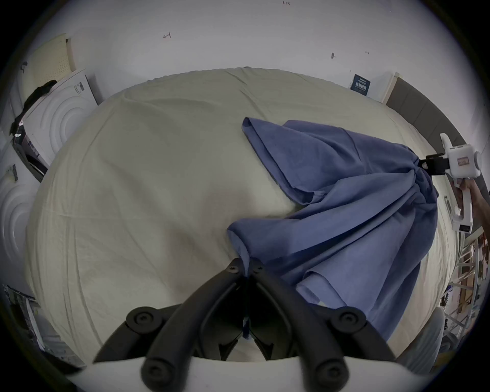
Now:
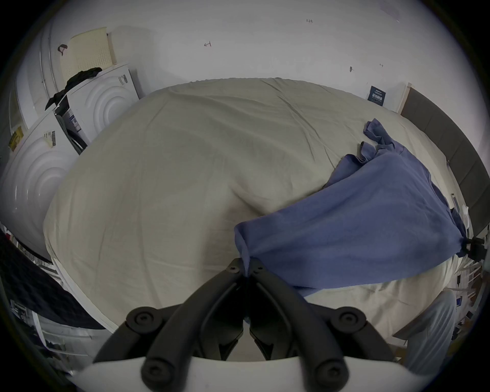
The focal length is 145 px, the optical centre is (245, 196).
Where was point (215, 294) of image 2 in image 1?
on the gripper
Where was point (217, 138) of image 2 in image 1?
[141, 181]
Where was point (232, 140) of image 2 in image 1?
[158, 184]
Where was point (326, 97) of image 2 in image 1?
[304, 88]
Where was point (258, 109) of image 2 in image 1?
[207, 116]
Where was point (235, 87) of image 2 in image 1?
[191, 84]
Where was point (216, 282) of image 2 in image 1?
on the gripper
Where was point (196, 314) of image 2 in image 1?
on the gripper
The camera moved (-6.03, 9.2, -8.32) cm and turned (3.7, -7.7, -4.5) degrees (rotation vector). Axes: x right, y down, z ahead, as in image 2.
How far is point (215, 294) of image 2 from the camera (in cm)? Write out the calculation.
Same point in image 1: it moves with the camera, so can't triangulate
Estimated depth ≈ 6.3 cm
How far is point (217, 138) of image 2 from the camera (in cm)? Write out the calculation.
Same point in image 1: (141, 181)
Lens distortion: too large to triangulate
Estimated depth ≈ 26.2 cm
